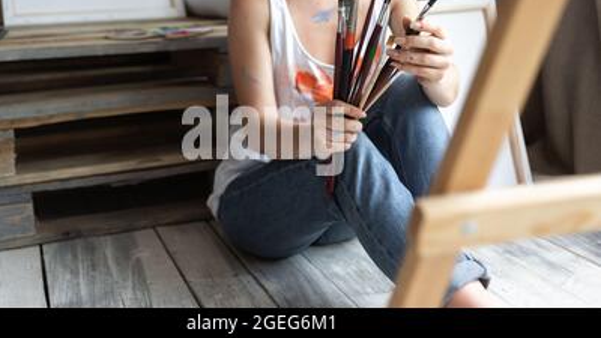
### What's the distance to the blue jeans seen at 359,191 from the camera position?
~239 cm

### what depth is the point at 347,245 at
~291 cm

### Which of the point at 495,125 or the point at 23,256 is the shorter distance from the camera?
the point at 495,125

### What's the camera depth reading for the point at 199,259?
~285 cm

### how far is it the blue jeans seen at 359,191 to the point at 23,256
~101 cm

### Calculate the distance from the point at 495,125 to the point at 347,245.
~127 cm

